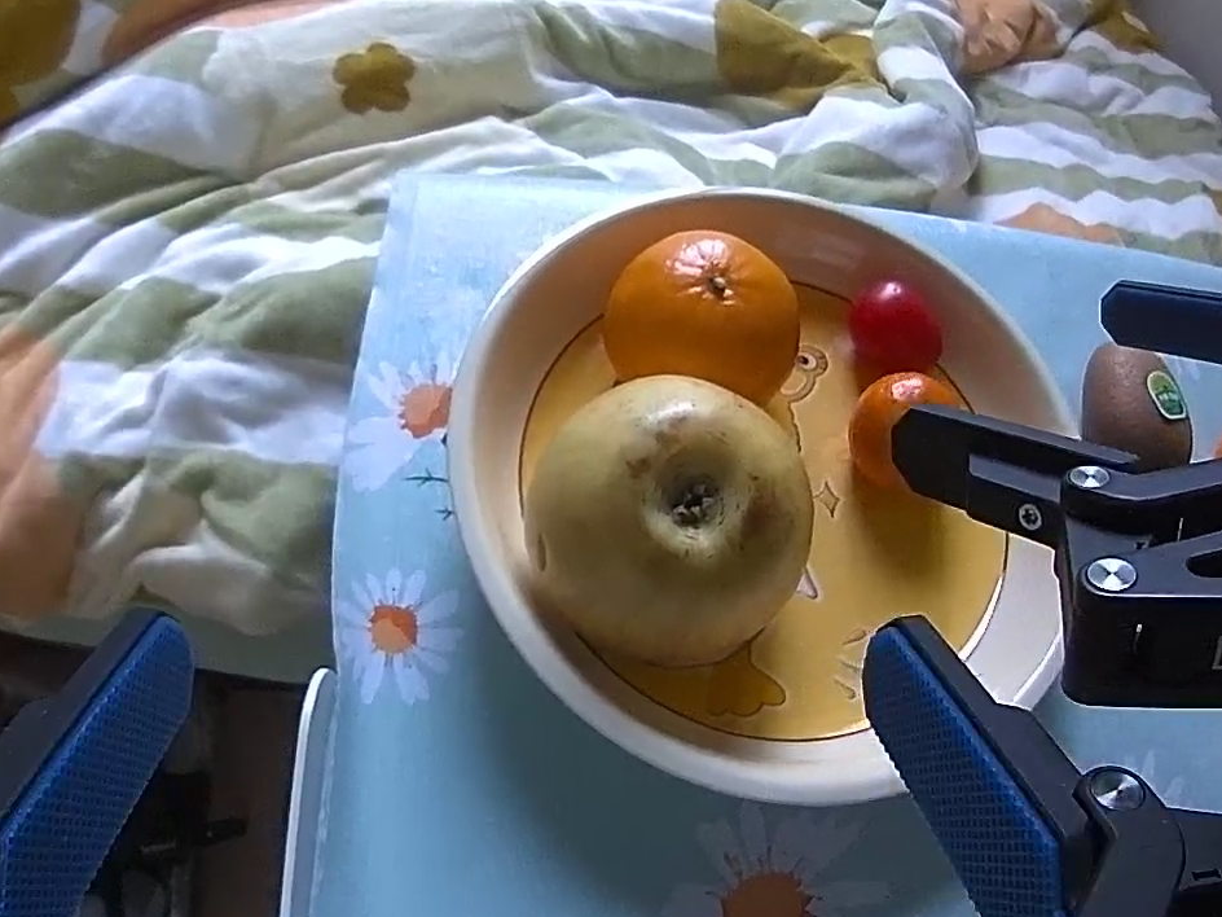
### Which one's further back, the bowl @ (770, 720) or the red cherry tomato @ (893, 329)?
red cherry tomato

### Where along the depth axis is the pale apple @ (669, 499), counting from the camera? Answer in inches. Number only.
6.8

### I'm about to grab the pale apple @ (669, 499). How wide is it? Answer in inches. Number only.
2.6

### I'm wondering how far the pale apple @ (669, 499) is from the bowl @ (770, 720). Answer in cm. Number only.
7.7

